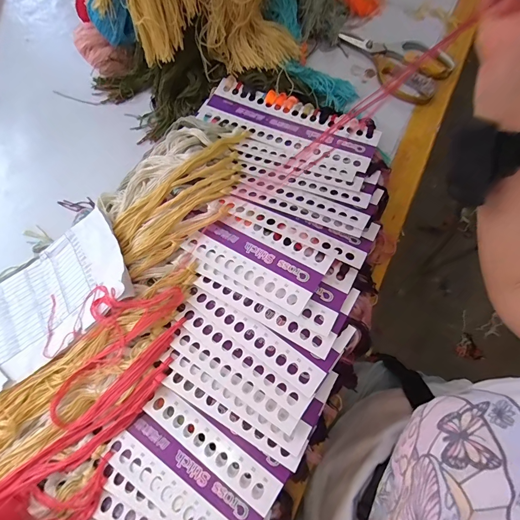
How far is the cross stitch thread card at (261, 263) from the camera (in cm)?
36.9
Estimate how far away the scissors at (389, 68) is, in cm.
51.7
